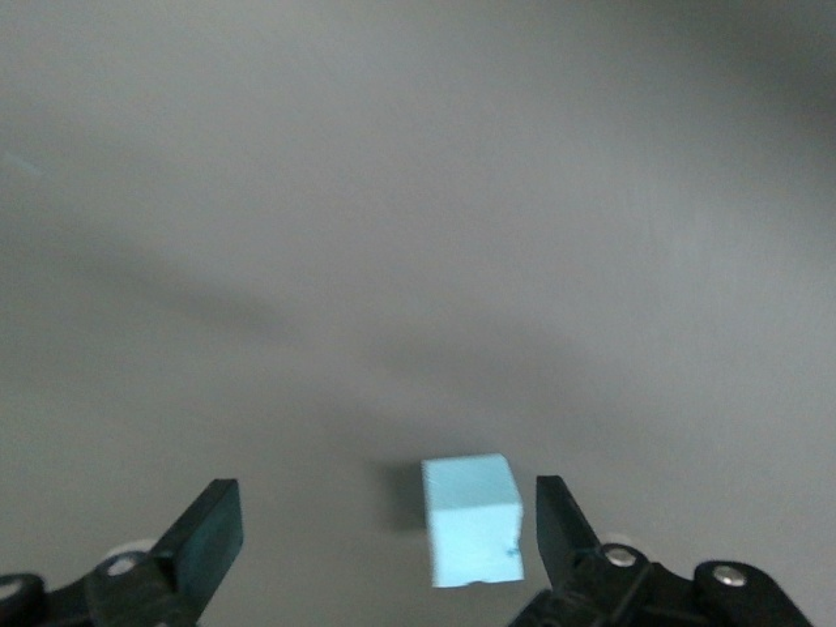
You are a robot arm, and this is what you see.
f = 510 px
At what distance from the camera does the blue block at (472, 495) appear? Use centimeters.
Roughly 32.5 cm
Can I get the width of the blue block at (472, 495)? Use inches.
Roughly 2.4 in
